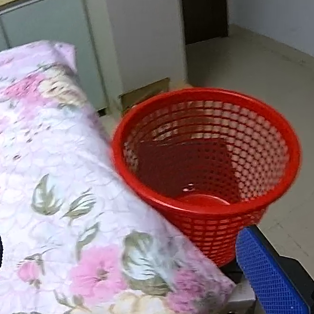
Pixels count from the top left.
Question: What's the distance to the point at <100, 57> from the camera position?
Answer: 1.287 m or so.

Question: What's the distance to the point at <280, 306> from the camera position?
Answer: 0.076 m or so.

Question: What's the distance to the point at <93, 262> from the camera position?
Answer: 0.189 m or so.

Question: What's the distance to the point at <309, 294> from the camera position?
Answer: 0.069 m or so.

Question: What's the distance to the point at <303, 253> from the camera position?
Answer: 0.856 m or so.

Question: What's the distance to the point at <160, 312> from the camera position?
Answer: 0.163 m or so.

